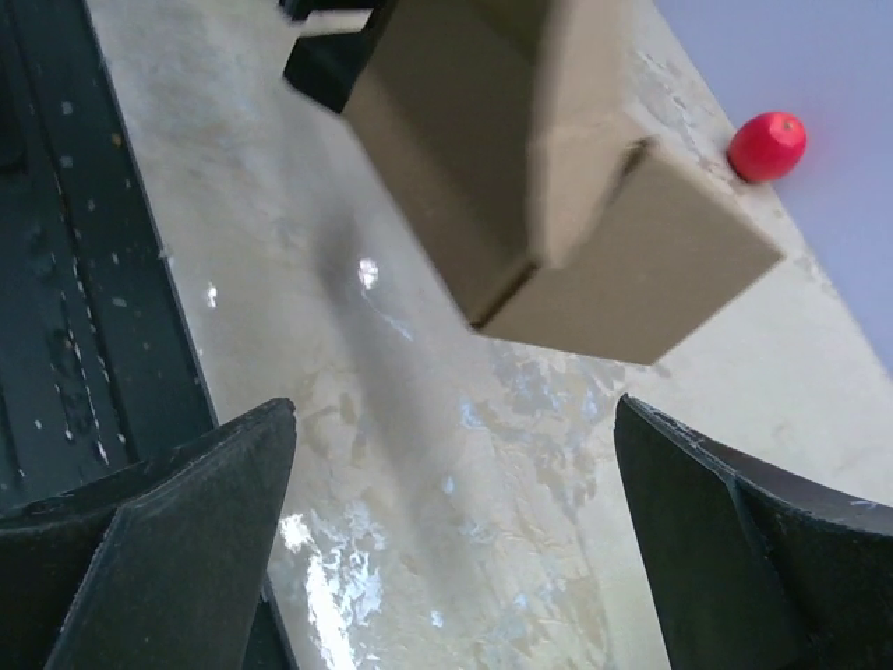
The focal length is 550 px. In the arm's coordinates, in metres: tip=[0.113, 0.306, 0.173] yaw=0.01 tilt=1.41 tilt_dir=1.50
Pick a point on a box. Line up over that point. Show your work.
Box: pixel (572, 236)
Spot straight below the gripper: (307, 520)
Error right in the picture ≈ -0.005 m (measured in the arm's xy plane; from this camera angle, the point appears right of the landing spot)
Error up in the picture ≈ 0.012 m
Picture right, in the arm's axes = (cos(yaw), sin(yaw)) = (cos(0.01), sin(0.01)) = (1.000, 0.010)
Picture up, in the arm's axes = (-sin(yaw), cos(yaw)) = (-0.010, 1.000)
Move = error right × picture right + error up × picture up = -0.005 × (1.000, 0.010) + 0.012 × (-0.010, 1.000) = (-0.005, 0.012) m
Target = tip + move = (0.113, 0.306) + (-0.005, 0.012) = (0.108, 0.318) m
Length of the move = √((-0.005)² + 0.012²) = 0.013 m
Lined up before moving (within 0.02 m)? 0.013 < 0.02, so yes
